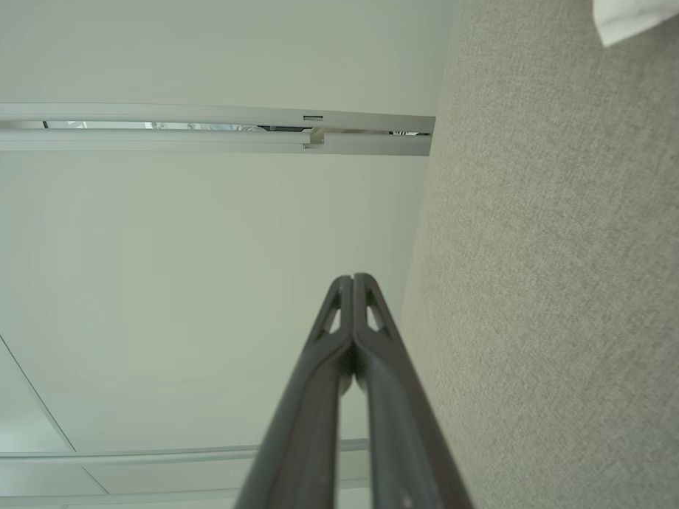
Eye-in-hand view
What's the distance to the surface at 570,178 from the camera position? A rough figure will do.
It's about 7in away.
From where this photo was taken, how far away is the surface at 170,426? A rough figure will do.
Estimated at 41in.
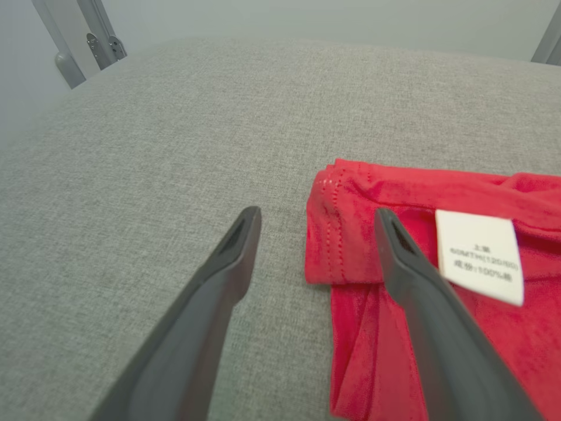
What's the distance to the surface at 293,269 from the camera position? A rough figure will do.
It's about 5in away.
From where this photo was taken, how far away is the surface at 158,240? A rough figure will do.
Estimated at 6in.
